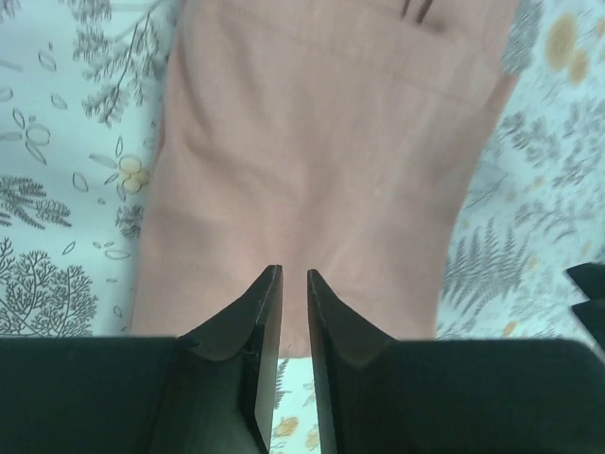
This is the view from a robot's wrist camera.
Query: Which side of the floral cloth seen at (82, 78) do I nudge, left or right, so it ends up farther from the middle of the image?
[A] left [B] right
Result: B
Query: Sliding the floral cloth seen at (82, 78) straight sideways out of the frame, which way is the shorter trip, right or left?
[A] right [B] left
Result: B
